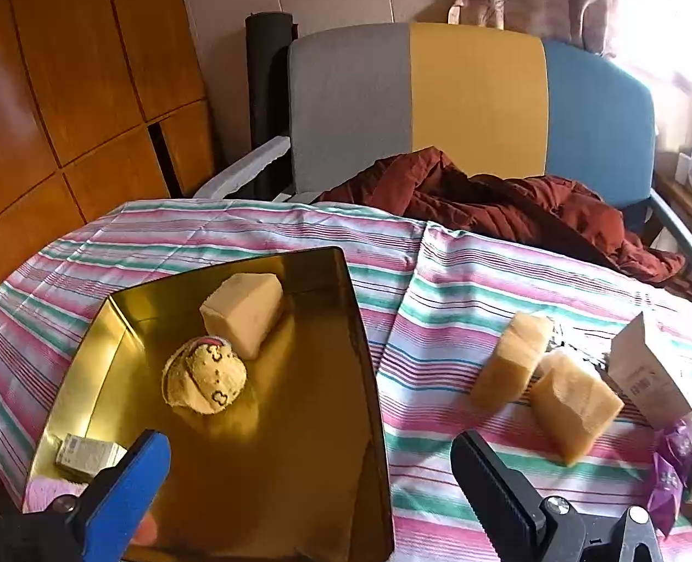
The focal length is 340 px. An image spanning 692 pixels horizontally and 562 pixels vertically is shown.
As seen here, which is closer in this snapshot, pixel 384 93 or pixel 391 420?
pixel 391 420

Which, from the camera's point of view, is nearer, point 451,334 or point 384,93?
point 451,334

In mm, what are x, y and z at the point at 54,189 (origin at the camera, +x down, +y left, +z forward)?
(-307, 810, 674)

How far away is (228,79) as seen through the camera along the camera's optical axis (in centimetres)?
117.9

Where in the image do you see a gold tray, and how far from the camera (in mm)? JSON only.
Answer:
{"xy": [301, 498], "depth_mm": 195}

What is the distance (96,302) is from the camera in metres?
0.405

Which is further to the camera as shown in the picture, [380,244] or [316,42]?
[316,42]

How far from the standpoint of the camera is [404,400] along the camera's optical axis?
263mm

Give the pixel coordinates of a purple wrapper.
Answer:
(680, 467)

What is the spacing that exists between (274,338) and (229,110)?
1317mm

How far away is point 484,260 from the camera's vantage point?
39.3cm

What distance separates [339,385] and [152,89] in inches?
49.77

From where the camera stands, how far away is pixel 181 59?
3.426ft

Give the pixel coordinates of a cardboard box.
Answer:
(647,372)

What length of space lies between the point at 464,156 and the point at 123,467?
3.190ft

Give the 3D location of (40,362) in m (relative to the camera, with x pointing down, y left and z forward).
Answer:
(0.095, 0.420, 0.315)

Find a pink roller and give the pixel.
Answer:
[48, 493]

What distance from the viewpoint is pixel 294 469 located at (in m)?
0.213

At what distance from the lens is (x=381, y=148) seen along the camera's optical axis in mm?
933

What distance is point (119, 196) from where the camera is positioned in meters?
0.923

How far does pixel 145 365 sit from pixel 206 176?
1.201m

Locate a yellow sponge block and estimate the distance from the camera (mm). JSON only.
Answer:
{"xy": [246, 311], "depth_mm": 283}

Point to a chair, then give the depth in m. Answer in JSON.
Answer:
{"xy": [476, 103], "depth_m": 0.778}
